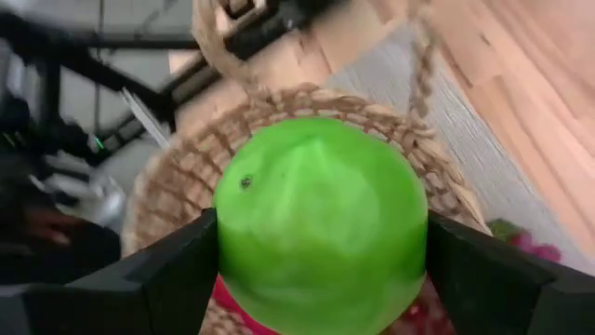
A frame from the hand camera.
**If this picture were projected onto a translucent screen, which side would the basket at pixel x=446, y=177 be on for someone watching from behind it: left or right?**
Left

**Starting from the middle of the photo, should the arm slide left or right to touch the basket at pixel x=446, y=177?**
Right

